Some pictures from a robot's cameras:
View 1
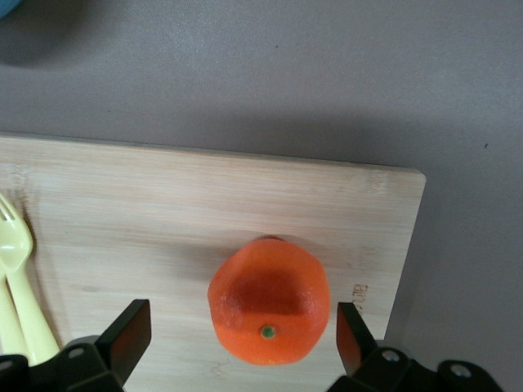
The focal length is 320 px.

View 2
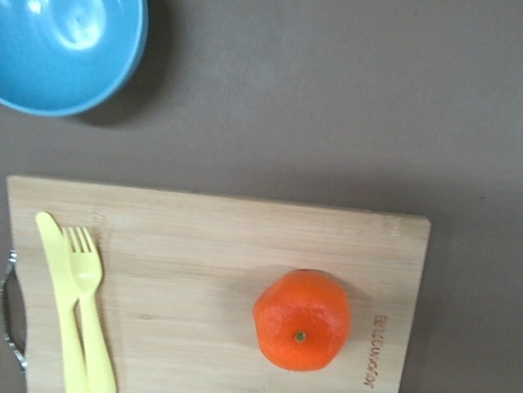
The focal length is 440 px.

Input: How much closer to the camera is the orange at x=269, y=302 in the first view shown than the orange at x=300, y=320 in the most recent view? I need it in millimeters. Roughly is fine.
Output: 135 mm
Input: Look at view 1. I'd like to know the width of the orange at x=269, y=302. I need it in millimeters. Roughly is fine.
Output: 70 mm
